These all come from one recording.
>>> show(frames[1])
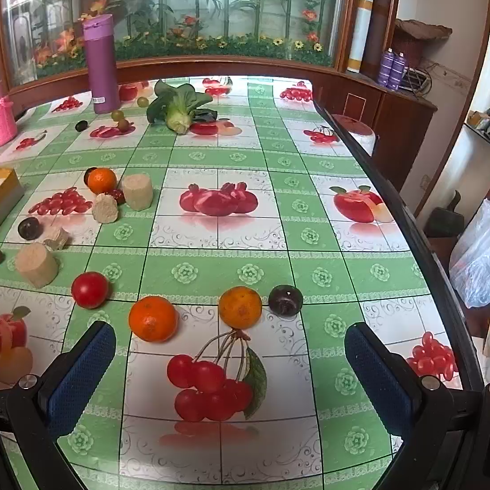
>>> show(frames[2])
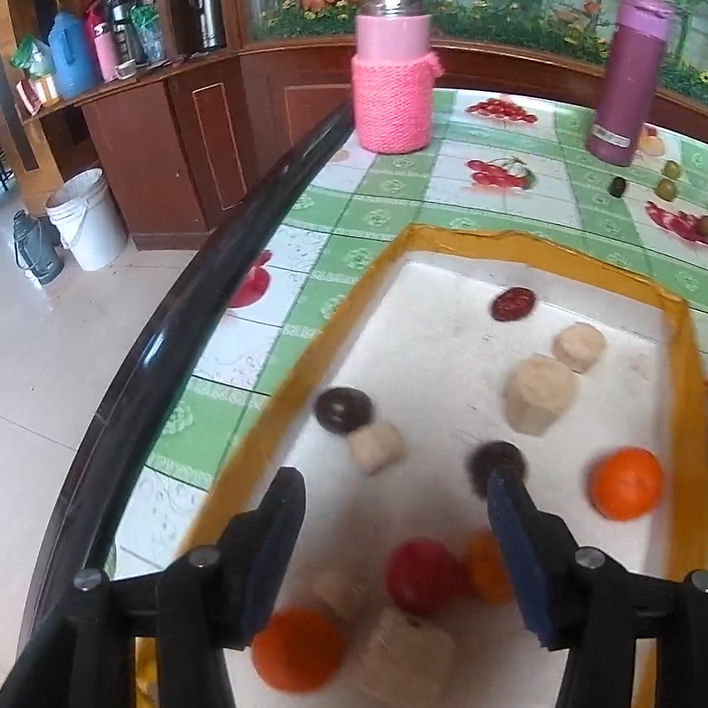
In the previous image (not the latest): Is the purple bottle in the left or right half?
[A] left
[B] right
[A] left
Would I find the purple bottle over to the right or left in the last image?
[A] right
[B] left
[A] right
